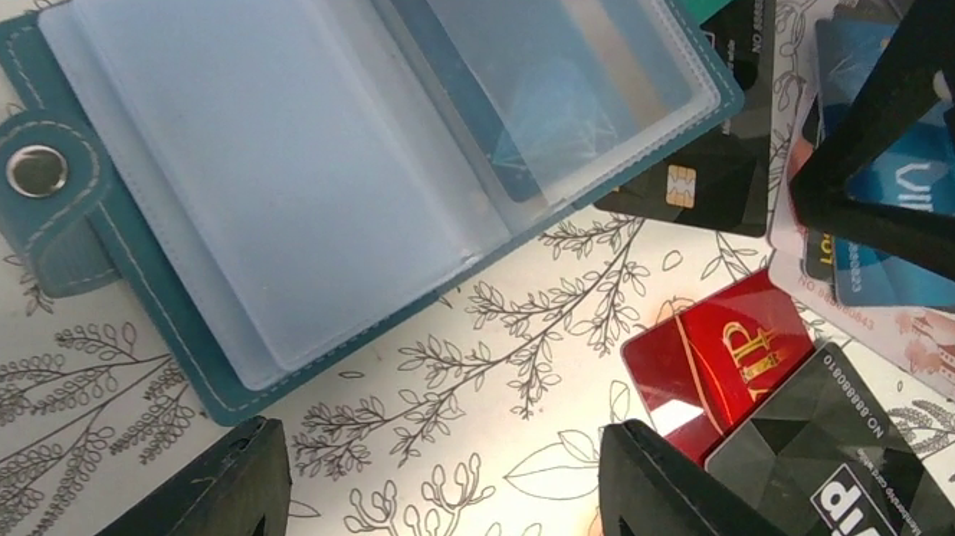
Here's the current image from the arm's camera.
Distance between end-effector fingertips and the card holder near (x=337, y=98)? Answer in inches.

Approximately 3.3 in.

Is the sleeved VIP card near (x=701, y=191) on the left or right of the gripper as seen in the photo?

Right.

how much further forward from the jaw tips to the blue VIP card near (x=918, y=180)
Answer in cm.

Approximately 9.0 cm.

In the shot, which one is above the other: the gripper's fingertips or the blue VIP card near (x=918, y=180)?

The blue VIP card near (x=918, y=180).

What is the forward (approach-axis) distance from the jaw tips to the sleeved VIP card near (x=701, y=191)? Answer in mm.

Approximately 90 mm.

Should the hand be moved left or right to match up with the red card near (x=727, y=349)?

Right.

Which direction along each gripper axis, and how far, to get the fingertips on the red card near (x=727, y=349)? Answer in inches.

3.0 in right, then 1.1 in down, then 2.7 in forward.

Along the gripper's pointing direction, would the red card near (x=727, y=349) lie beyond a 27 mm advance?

Yep.

